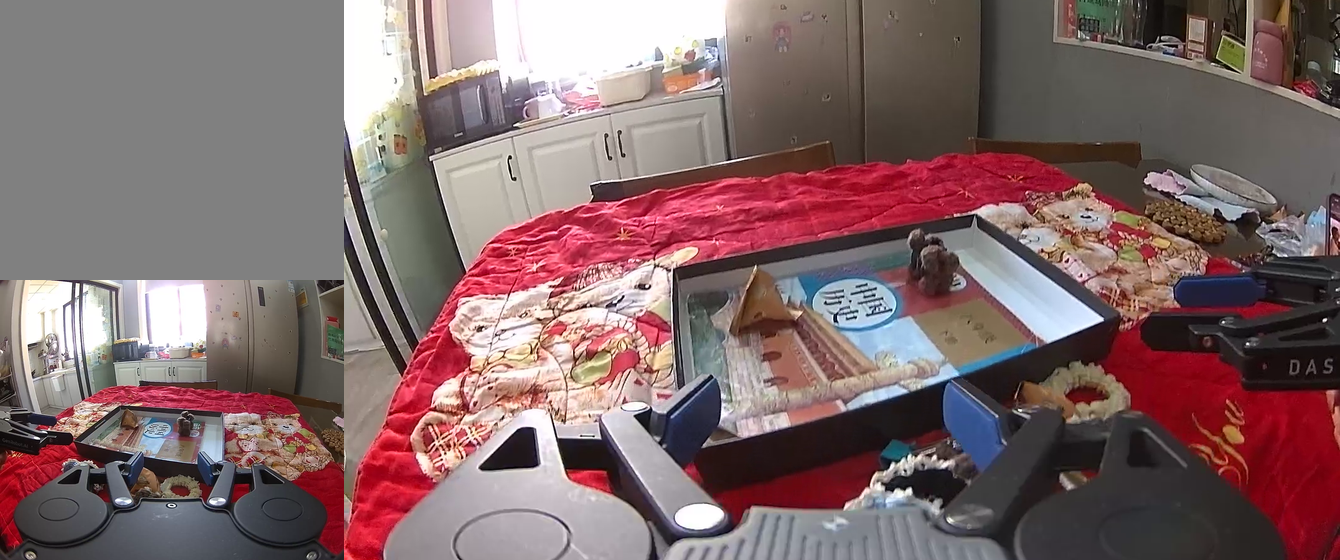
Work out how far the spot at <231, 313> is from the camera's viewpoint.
Roughly 114.6 centimeters from the viewpoint.
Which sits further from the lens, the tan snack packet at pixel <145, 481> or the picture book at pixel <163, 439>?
Farther: the picture book
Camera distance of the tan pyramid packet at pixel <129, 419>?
I'd say 42.2 centimeters.
